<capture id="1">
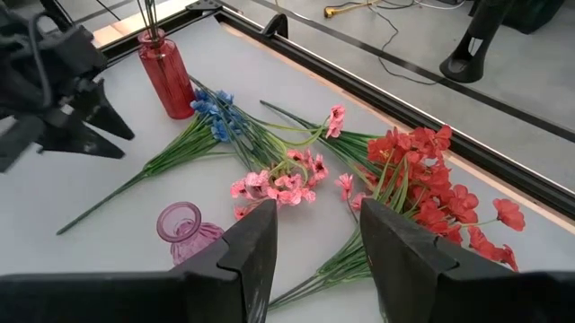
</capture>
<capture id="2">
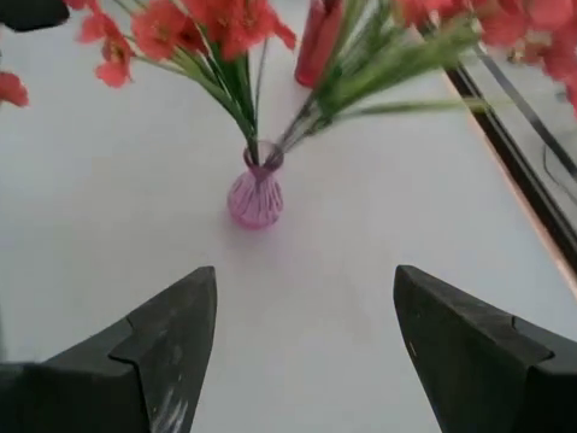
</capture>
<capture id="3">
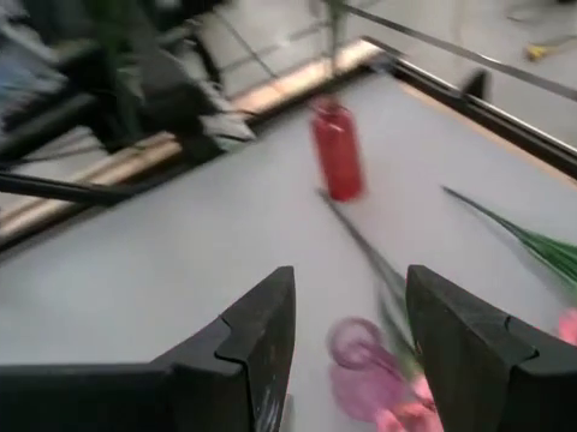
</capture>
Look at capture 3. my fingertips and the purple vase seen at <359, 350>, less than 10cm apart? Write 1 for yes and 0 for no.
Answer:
0
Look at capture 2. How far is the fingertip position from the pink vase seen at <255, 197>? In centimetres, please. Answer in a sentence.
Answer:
Measured from the fingertips, the pink vase seen at <255, 197> is 29.7cm away.
